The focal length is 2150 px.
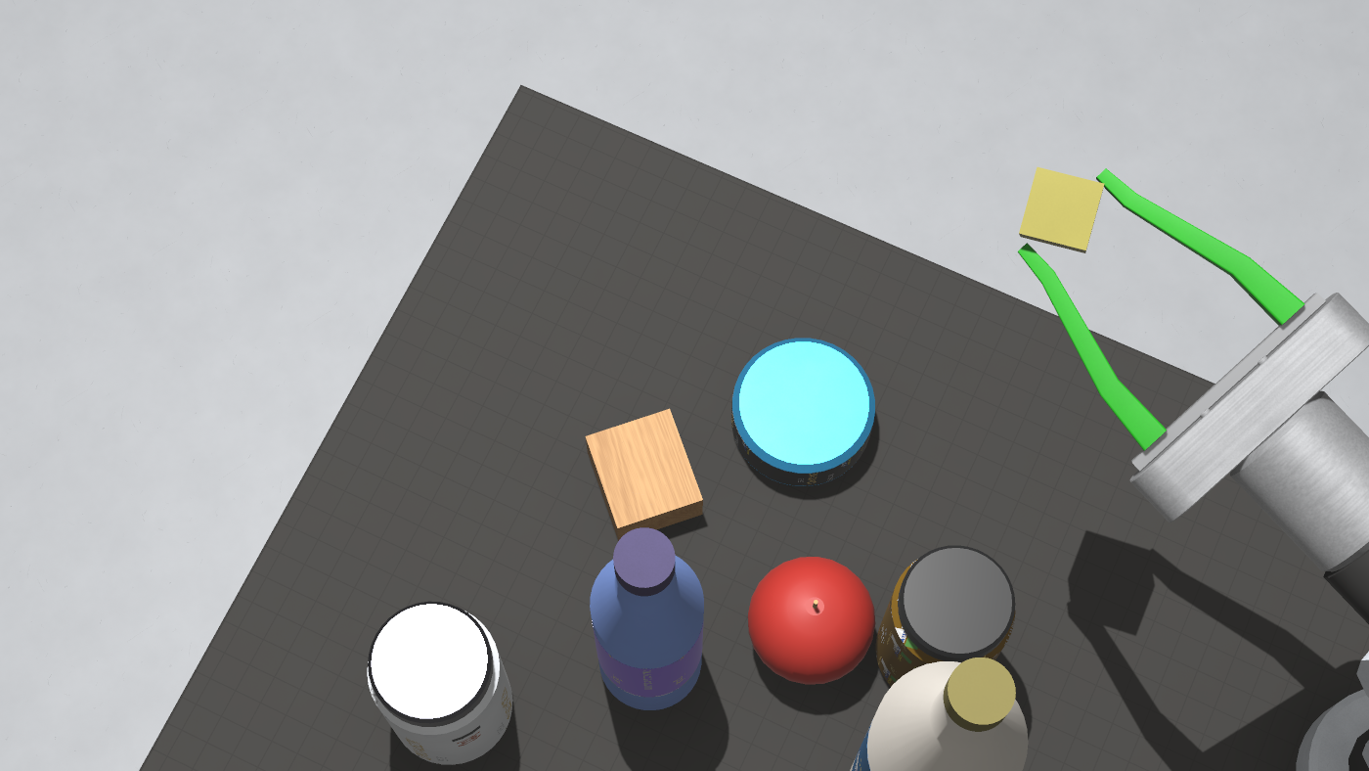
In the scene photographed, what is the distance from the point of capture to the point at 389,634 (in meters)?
1.14

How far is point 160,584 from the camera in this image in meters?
2.16

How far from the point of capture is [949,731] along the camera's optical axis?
97.8 cm

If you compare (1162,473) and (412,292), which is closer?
(1162,473)

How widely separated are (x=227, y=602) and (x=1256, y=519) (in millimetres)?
1187

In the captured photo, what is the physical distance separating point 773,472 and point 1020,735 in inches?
11.09

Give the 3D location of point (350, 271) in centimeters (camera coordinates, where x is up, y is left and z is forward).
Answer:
(12.0, 35.3, 227.1)

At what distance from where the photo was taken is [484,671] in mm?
1130

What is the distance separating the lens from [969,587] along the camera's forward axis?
44.93 inches

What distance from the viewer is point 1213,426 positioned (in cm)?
95.2

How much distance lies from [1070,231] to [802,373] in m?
0.33

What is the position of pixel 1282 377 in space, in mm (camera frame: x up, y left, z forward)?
(4, -263, 947)

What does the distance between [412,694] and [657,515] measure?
0.653 feet

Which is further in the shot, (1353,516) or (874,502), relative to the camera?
(874,502)

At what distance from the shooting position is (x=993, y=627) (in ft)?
3.72

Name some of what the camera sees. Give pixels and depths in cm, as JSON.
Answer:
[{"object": "jar", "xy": [946, 612], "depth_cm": 113.7}, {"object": "block", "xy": [1061, 209], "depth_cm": 96.6}]

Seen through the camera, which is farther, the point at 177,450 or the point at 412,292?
the point at 177,450

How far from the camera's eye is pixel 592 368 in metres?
1.32
